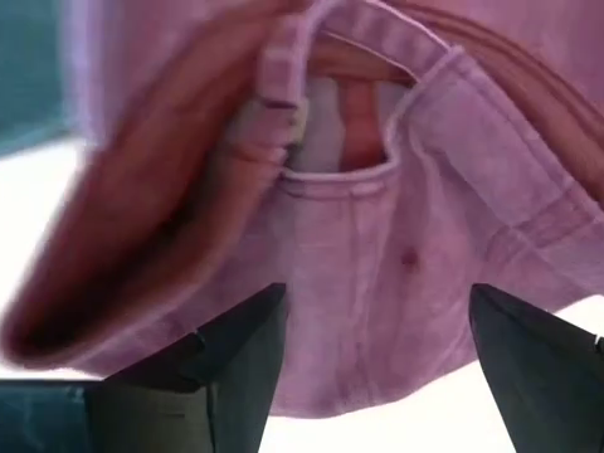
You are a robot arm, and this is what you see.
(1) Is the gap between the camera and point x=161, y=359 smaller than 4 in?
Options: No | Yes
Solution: Yes
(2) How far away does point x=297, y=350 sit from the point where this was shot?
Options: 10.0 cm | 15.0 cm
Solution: 15.0 cm
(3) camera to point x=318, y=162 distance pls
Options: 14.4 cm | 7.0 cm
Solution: 14.4 cm
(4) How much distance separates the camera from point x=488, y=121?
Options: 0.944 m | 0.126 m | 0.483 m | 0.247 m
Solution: 0.126 m
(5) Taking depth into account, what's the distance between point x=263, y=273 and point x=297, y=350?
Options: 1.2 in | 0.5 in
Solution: 1.2 in
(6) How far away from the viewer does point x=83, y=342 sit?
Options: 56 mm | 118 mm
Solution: 118 mm
